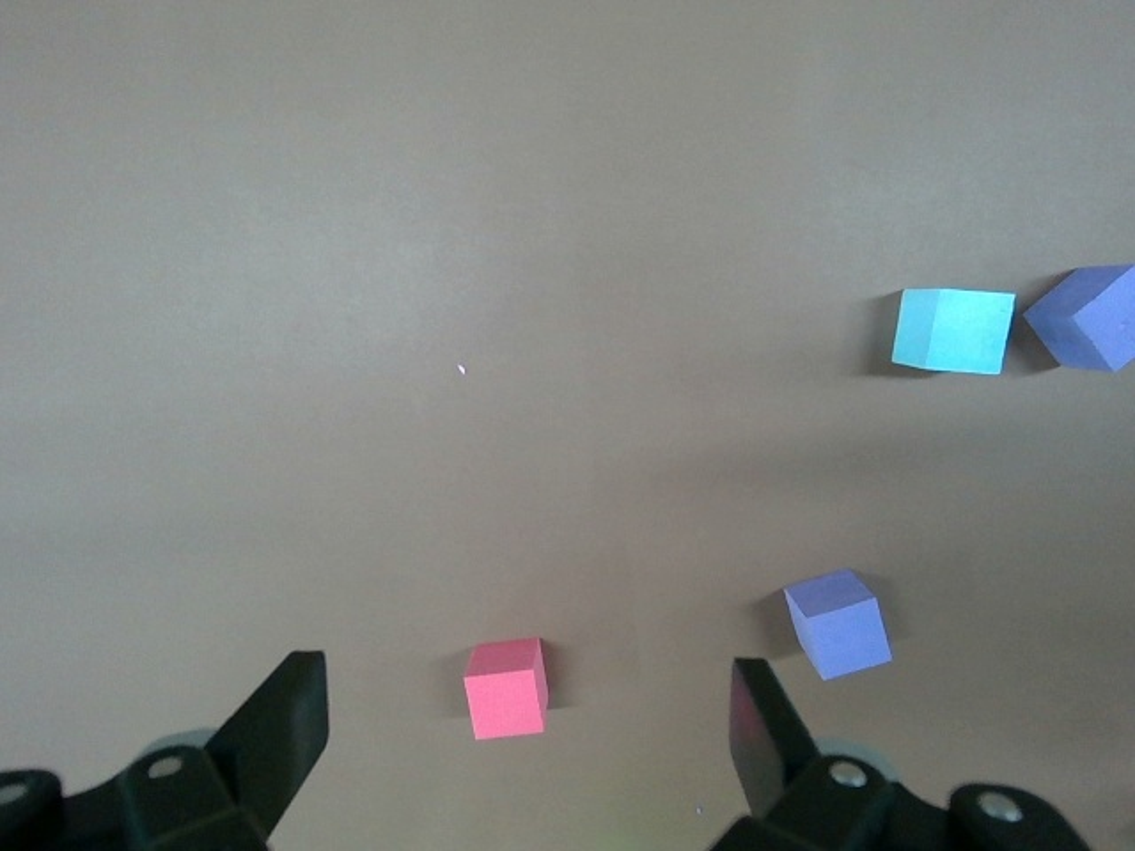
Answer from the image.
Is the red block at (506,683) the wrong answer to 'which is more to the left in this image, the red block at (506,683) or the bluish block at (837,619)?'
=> no
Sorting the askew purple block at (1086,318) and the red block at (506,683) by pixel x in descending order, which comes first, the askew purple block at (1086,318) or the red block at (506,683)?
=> the askew purple block
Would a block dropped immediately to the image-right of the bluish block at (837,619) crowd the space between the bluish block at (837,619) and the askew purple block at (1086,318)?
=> yes
